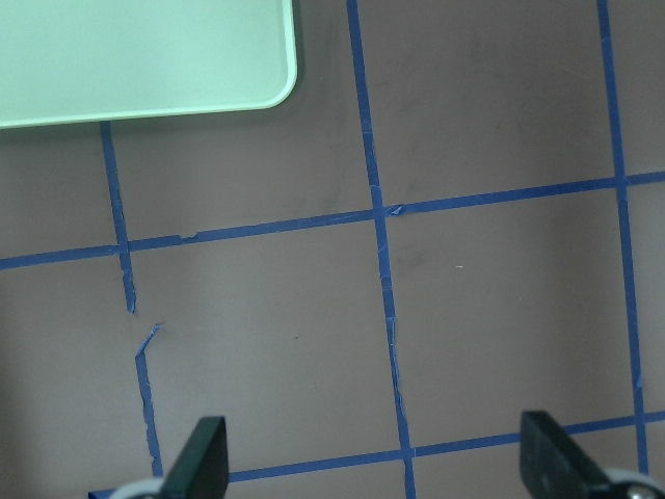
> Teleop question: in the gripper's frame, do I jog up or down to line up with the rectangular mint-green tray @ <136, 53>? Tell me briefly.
Shift up.
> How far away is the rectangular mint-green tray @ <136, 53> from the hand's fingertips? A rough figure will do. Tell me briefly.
I estimate 42 cm.
